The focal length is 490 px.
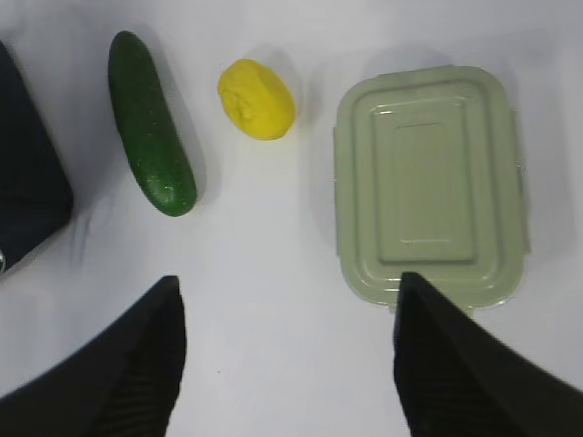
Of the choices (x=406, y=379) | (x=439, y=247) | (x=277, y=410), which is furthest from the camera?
(x=277, y=410)

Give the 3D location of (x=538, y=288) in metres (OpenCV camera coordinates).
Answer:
(0.156, 0.044, 0.314)

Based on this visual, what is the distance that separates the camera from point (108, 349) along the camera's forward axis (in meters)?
0.084

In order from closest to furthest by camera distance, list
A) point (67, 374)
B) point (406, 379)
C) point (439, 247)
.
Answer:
point (67, 374), point (406, 379), point (439, 247)

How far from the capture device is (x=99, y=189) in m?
0.433

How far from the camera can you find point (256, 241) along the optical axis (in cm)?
38.0

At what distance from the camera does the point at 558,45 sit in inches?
12.96

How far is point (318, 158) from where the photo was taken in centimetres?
37.3

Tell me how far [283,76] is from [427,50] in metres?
0.111

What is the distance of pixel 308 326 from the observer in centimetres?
35.8

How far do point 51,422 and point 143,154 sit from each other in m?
0.327

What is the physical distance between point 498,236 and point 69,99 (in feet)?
1.278

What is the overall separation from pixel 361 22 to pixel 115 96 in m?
0.202

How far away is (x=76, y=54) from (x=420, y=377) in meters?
0.467

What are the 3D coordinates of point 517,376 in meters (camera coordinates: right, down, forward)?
(0.035, 0.024, 0.077)

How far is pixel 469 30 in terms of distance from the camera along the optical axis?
35.0 cm

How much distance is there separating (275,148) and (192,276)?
12.2cm

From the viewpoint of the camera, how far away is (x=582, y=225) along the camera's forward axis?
12.25 inches

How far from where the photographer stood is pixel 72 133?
45.1cm

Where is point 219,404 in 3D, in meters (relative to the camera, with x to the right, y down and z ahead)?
(-0.053, 0.138, 0.371)

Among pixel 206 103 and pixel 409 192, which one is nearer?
pixel 409 192

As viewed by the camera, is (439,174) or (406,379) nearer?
(406,379)

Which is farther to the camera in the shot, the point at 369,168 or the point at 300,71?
the point at 300,71
